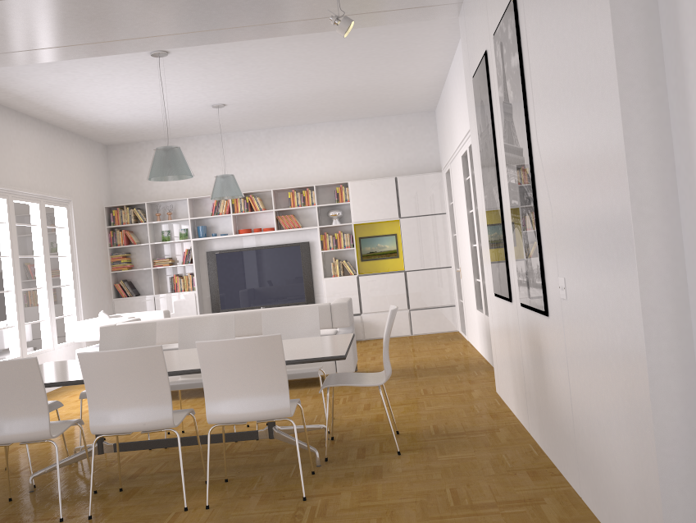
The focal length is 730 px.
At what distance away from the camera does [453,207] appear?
10099mm

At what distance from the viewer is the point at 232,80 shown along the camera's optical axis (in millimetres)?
8494

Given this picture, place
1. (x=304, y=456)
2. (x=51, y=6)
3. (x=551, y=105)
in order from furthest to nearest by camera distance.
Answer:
(x=51, y=6) → (x=304, y=456) → (x=551, y=105)

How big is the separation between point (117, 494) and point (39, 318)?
211 inches

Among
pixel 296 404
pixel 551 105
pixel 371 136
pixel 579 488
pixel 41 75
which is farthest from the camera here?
pixel 371 136

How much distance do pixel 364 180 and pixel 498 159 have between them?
630cm

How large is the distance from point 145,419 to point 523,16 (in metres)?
3.00

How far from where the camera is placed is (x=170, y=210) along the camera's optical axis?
38.6ft

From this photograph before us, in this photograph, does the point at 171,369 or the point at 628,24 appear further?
the point at 171,369

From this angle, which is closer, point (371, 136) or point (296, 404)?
point (296, 404)

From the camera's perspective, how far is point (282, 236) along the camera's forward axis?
11657 millimetres

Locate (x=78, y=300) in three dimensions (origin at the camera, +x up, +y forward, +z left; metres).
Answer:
(-0.54, 10.25, 3.77)

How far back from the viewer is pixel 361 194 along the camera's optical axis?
37.0 feet

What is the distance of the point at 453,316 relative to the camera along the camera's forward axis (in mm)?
11225

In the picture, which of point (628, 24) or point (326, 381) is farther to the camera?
point (326, 381)

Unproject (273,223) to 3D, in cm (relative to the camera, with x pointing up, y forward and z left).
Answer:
(61, 1167, 119)

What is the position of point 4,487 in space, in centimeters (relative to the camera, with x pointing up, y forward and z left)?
(-151, 494, 230)

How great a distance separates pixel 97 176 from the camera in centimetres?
1135

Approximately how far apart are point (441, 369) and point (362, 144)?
4938mm

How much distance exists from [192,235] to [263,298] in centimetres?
150

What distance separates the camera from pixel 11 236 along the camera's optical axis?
28.3 feet

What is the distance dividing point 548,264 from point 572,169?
0.78m

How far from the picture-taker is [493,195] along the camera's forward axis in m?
5.35
